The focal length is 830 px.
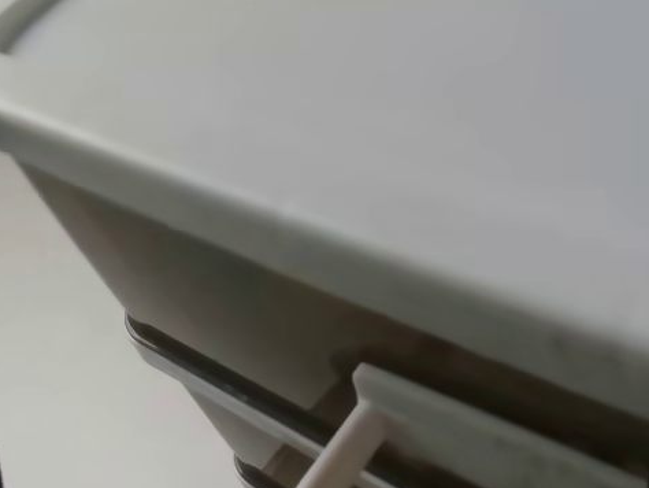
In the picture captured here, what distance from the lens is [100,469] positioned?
42.6cm

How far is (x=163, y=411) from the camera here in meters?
0.436

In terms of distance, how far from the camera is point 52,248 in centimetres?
53.5

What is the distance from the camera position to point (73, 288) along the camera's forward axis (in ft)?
1.669

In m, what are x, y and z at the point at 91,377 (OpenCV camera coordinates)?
(-0.130, 0.075, 0.463)

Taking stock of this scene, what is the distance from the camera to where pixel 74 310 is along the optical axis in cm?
49.7

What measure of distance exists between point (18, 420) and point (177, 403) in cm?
9.6

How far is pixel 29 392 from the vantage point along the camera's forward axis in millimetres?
469

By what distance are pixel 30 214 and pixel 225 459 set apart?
24.7 cm

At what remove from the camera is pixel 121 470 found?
0.422 meters

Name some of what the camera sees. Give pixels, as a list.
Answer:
- white loop handle (327,479)

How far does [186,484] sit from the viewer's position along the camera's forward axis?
0.407m

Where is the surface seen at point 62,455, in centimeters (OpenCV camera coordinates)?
(-13.8, 11.1, 43.7)

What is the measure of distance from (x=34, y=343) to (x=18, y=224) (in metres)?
0.105

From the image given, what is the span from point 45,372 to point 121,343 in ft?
0.154
